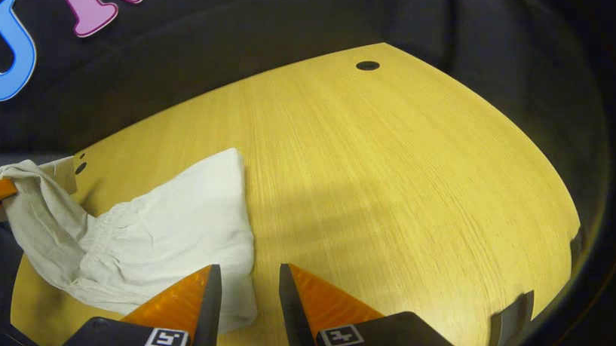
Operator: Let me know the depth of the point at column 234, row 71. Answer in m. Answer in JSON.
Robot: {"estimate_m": 0.548}
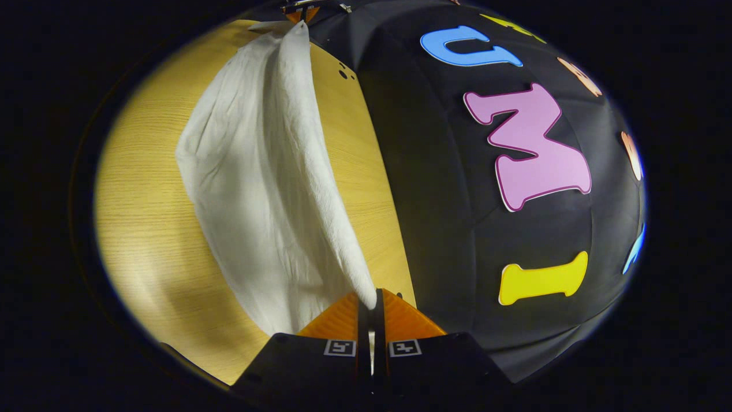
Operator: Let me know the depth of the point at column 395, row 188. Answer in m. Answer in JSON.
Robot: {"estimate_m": 0.615}
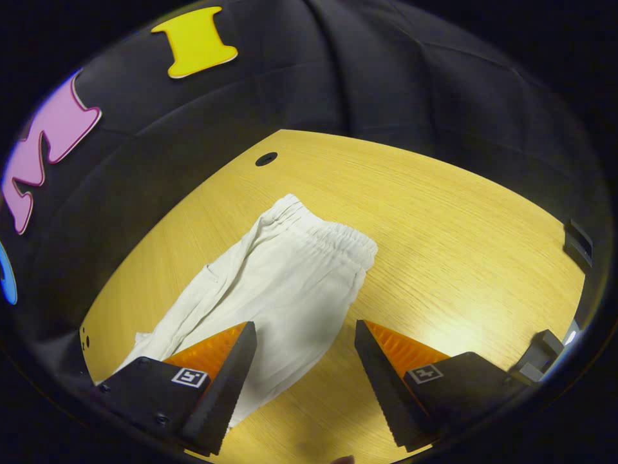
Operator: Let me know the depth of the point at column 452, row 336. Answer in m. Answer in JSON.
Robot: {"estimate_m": 0.115}
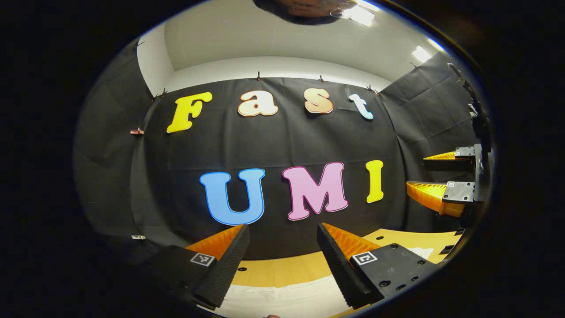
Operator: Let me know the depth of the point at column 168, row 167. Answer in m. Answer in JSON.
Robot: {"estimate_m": 0.644}
